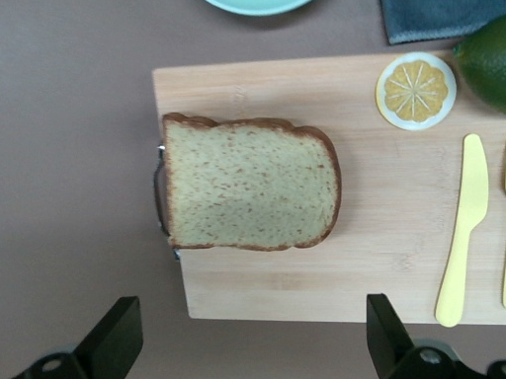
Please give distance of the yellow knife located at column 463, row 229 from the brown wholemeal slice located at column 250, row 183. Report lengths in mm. 178
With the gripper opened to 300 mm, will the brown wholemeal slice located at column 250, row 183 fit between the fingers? yes
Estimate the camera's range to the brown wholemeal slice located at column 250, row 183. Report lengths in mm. 311
